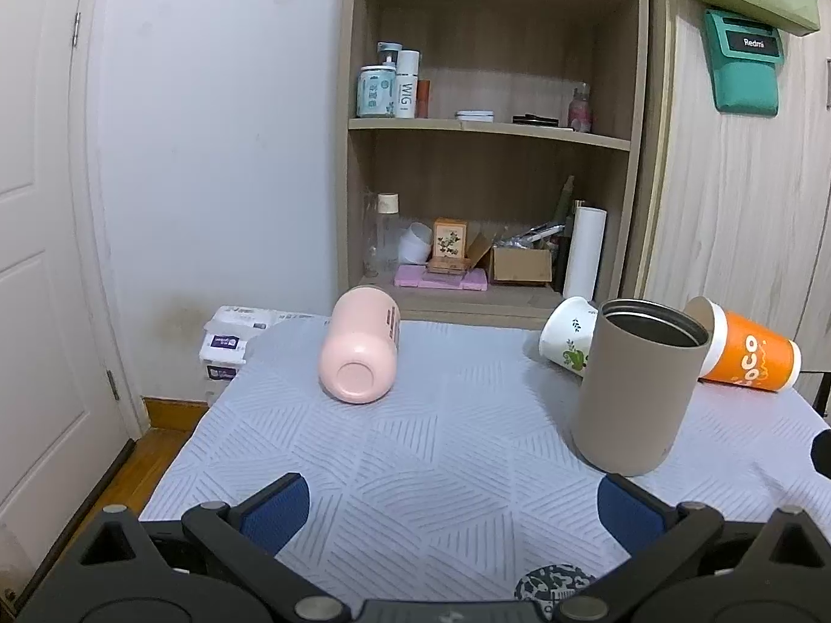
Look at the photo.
To make the beige tumbler as far from the camera as the white leaf-print cup @ (569, 336), which way would the beige tumbler need to move, away from the camera or toward the camera? away from the camera
Which way do you tap the orange paper cup @ (746, 354), right or left in this view, to open the gap between it and the white leaf-print cup @ (569, 336)? right
Does a rightward nudge carry the orange paper cup @ (746, 354) away from the centre or toward the centre of the image? away from the centre
If the robot turns its camera a little to the left, does the beige tumbler move toward the middle of the view? no
